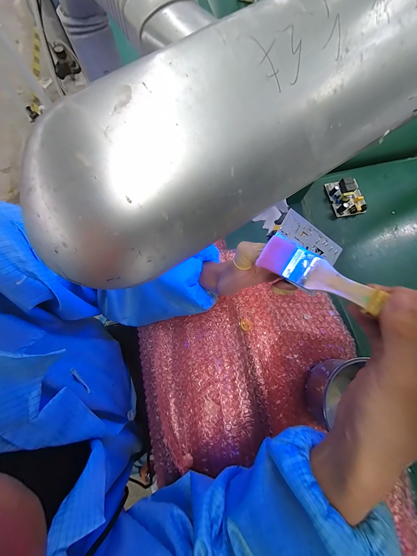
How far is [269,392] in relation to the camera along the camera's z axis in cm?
31.0

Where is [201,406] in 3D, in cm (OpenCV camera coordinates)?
(-1.0, 19.7, 30.9)

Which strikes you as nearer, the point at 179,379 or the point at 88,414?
the point at 88,414

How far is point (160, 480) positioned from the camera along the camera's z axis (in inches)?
11.68

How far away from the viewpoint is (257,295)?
346mm

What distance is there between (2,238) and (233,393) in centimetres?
33.5

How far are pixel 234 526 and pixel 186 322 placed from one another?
23.3 centimetres

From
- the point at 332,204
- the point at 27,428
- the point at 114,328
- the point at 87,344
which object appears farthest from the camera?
the point at 114,328

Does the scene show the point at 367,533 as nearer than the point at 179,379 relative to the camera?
Yes

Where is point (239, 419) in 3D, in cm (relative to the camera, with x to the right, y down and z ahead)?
(4.6, 21.1, 30.2)

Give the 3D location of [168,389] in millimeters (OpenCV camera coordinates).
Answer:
(-64, 176, 319)

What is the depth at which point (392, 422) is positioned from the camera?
0.13 m

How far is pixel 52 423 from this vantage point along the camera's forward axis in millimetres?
184

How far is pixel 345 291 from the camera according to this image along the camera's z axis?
6.35 inches

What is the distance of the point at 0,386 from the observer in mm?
153

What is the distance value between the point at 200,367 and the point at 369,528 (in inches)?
8.72

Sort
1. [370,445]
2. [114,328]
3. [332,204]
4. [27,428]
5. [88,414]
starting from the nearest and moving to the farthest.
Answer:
[370,445]
[27,428]
[88,414]
[332,204]
[114,328]

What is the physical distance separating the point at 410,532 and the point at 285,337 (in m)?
0.28

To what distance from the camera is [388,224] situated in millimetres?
419

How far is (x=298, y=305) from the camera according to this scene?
13.39 inches

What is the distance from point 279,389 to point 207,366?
0.11m

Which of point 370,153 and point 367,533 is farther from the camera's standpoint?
point 370,153

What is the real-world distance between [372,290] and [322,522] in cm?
16.8
